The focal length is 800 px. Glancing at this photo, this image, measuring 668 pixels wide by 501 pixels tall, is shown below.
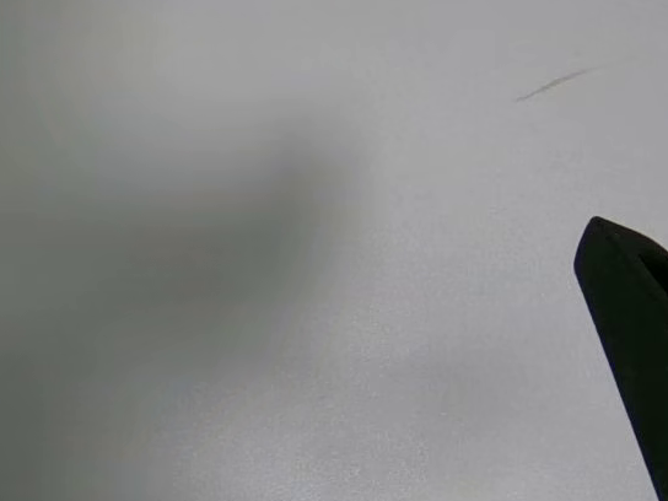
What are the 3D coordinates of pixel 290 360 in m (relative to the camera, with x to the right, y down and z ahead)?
(-0.013, 0.031, 0.222)

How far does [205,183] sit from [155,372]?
0.177ft

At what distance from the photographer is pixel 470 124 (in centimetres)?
23.3

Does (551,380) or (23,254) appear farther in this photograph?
(551,380)

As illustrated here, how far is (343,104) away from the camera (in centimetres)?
22.6

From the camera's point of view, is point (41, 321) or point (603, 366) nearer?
point (41, 321)

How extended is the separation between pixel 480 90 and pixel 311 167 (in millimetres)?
52

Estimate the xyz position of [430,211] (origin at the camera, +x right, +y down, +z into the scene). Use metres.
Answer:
(0.026, -0.011, 0.230)

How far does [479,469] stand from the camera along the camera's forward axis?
23.1cm

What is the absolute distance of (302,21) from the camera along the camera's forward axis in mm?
225

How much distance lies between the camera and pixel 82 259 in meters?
0.21

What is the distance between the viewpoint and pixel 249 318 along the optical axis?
8.66 inches

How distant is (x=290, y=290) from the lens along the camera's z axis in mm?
222

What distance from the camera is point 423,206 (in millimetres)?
230

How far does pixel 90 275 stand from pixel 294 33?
88mm

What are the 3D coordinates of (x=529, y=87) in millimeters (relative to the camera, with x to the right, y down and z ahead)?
(53, -45, 237)

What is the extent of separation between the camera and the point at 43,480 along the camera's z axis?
208 mm

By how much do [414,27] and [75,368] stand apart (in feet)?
0.44

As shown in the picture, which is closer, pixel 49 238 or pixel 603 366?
pixel 49 238

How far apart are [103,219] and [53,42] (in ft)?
0.17

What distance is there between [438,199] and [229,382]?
0.08 meters
